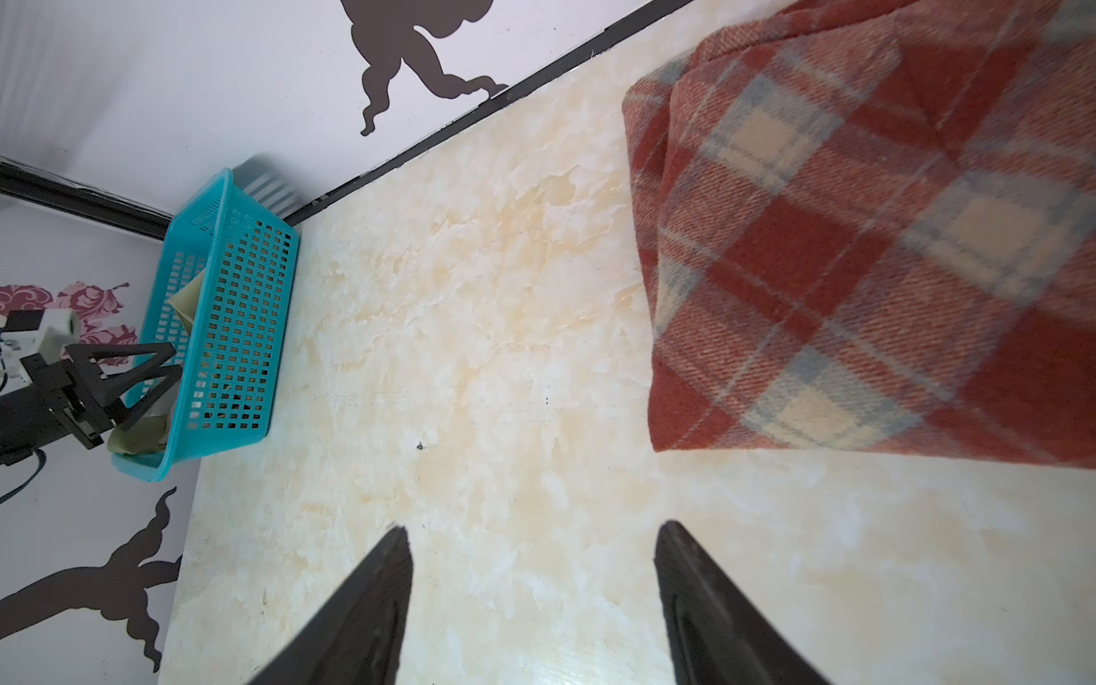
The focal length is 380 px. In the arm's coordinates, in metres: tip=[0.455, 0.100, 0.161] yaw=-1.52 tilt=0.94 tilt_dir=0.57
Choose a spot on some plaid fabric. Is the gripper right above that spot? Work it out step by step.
Plaid fabric: pixel (862, 150)
Where the gripper would land: (691, 508)
Error right in the picture: about 0.099 m
Error up in the picture: about 0.144 m
Picture right, in the arm's axes = (cos(yaw), sin(yaw)) = (cos(-1.52), sin(-1.52)) = (0.051, -0.999)
Picture up, in the arm's axes = (-sin(yaw), cos(yaw)) = (0.999, 0.051)
Move = error right * picture right + error up * picture up = 0.099 * (0.051, -0.999) + 0.144 * (0.999, 0.051) = (0.149, -0.092) m
New position = tip + move = (0.455, 0.100) + (0.149, -0.092) = (0.604, 0.008) m
Length of the move = sqrt(0.149^2 + (-0.092)^2) = 0.175 m
Lined up (within 0.02 m)? 0.175 >= 0.02, so no
